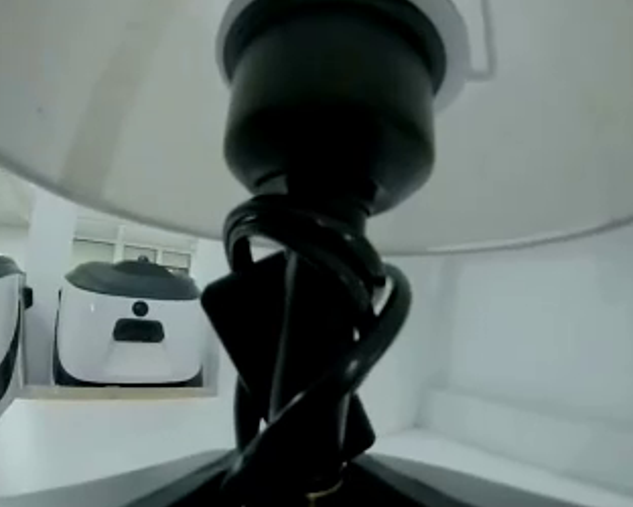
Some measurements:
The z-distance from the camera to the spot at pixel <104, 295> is 84.7 cm.
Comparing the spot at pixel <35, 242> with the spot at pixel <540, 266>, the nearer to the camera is the spot at pixel <540, 266>.
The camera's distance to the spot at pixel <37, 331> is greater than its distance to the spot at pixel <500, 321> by 63.8 cm.
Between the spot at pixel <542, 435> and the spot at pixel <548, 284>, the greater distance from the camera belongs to the spot at pixel <548, 284>.
